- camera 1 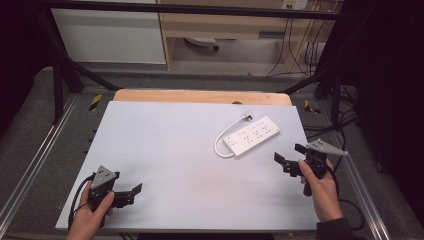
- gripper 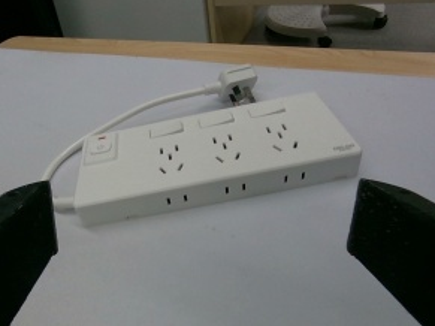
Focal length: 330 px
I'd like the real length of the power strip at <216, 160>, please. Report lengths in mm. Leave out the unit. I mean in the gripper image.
212
